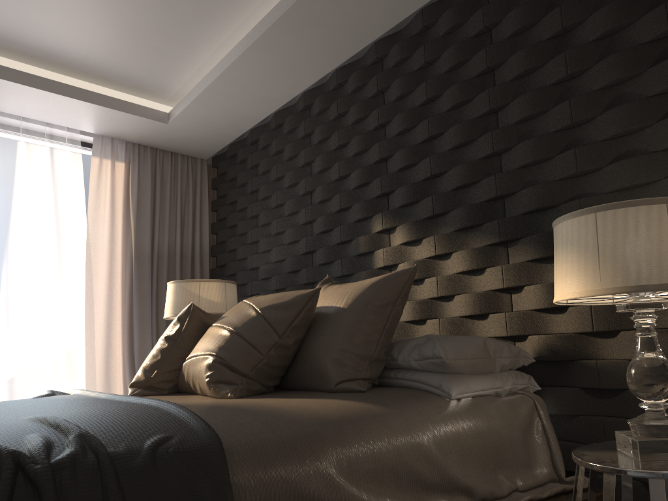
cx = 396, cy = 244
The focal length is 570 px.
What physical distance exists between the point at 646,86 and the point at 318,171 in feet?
7.05

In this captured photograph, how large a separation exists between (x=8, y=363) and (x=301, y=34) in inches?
116

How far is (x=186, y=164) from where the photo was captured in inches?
198

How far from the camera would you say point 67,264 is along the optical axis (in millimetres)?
4195

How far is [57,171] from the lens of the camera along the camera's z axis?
4.24 metres

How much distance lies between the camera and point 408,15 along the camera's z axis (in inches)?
120

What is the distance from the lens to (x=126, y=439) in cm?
130

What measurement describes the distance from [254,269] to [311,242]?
0.89m

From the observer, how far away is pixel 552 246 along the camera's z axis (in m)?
2.24

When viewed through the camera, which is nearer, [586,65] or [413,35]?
[586,65]

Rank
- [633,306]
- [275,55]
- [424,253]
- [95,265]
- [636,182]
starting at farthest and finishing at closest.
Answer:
[95,265], [275,55], [424,253], [636,182], [633,306]

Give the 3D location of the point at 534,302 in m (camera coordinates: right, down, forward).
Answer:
(0.55, 0.23, 2.28)

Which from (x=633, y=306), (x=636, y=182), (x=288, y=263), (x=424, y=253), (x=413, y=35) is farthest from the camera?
(x=288, y=263)

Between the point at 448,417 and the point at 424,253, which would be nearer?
the point at 448,417

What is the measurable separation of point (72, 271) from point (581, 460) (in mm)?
3986

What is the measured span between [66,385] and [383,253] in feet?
8.88

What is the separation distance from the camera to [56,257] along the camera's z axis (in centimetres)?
419

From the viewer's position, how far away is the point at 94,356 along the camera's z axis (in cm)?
424

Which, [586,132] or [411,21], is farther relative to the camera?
[411,21]

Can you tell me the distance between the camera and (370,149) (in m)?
3.26

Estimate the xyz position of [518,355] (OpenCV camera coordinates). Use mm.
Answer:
(475, 431, 2238)

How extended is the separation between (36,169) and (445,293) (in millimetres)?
3267

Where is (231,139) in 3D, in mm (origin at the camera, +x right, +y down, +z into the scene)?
(-1357, -864, 4697)
